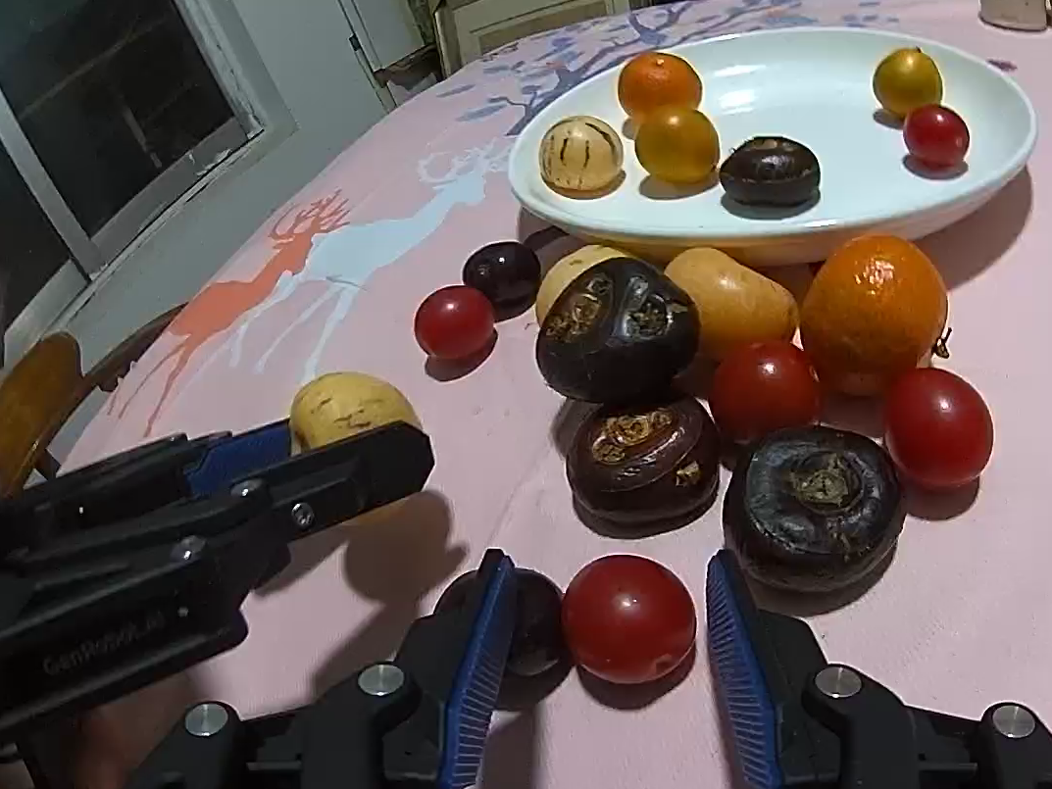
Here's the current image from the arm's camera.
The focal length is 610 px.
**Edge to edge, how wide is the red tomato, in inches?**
1.1 in.

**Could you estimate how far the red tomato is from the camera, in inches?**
4.6 in.

